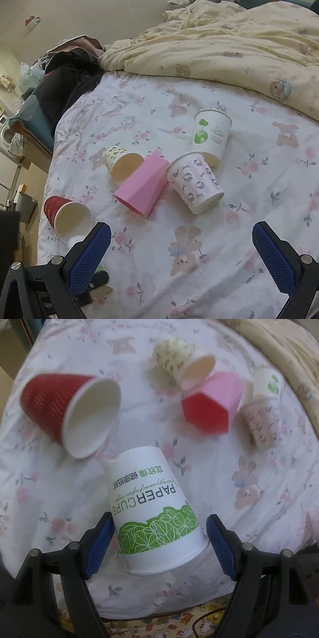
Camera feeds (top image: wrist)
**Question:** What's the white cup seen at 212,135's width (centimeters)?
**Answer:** 5.7 centimeters

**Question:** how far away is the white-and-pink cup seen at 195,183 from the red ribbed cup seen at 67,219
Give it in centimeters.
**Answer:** 25.4 centimeters

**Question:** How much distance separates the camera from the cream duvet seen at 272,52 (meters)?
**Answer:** 0.347 meters

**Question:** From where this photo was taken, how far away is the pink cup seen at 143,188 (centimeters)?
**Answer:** 25.7 centimeters

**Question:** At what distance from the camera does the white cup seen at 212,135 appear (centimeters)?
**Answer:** 26.6 centimeters

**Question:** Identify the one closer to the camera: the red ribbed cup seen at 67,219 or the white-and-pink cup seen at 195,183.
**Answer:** The white-and-pink cup

